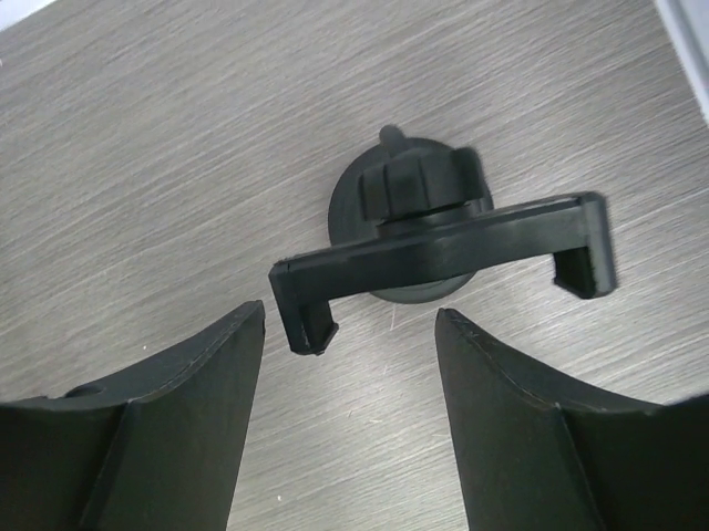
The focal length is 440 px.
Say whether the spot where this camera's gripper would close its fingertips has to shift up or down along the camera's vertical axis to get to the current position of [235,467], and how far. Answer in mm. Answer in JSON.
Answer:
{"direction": "down", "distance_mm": 37}

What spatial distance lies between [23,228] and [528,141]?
381 millimetres

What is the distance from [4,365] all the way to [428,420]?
0.333m

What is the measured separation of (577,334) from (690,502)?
0.280 metres

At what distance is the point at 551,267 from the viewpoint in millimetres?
293

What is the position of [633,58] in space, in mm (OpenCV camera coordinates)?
(181, -135, 280)

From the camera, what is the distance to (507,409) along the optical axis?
0.079 meters

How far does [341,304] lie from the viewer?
0.309 m

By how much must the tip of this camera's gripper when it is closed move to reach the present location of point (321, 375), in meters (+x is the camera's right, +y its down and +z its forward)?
(-0.022, 0.062, 0.165)

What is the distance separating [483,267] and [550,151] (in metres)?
0.235

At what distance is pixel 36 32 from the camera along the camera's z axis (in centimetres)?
32.3

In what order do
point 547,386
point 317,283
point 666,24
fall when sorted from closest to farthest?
point 547,386 → point 317,283 → point 666,24

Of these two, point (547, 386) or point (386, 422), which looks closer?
point (547, 386)

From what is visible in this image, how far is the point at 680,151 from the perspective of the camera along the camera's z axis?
0.919 ft

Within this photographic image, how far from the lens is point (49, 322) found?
335 millimetres

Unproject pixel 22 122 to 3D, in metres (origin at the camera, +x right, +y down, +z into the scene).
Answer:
(-0.255, -0.109, 0.328)

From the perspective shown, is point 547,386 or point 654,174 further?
point 654,174

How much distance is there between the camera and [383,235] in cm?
9.8

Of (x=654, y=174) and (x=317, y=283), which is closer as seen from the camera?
(x=317, y=283)

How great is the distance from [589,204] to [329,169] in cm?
23.3

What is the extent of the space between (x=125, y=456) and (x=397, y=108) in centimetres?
27.9

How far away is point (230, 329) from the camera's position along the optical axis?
11.5cm

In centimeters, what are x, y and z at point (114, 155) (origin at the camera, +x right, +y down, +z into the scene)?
(-18.1, -8.2, 32.2)

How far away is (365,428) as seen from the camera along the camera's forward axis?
313 mm

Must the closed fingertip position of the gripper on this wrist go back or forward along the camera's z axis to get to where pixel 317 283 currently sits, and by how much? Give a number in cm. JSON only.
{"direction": "back", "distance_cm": 5.1}

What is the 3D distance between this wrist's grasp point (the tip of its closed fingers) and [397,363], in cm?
16.9

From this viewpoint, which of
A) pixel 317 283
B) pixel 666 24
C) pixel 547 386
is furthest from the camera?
pixel 666 24
